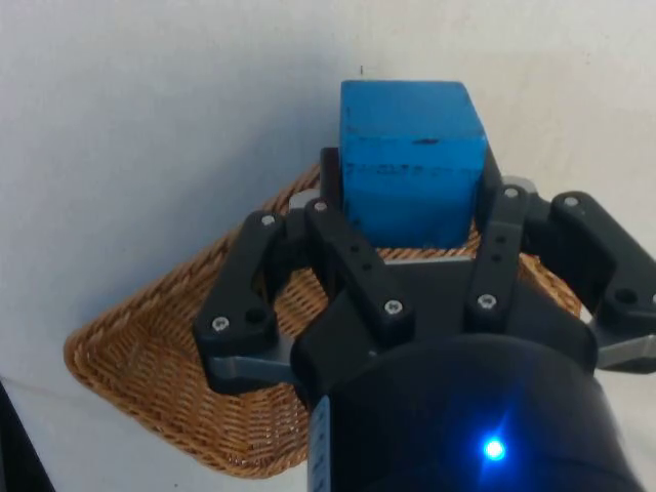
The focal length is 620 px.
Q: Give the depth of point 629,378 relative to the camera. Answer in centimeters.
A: Roughly 51.2 centimeters.
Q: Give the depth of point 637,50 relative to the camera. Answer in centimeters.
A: Roughly 34.5 centimeters.
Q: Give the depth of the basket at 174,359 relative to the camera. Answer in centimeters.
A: Roughly 47.2 centimeters.
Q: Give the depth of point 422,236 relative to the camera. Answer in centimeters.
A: Roughly 20.7 centimeters.
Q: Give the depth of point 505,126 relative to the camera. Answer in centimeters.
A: Roughly 37.3 centimeters.
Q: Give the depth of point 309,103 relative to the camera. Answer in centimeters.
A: Roughly 36.4 centimeters.
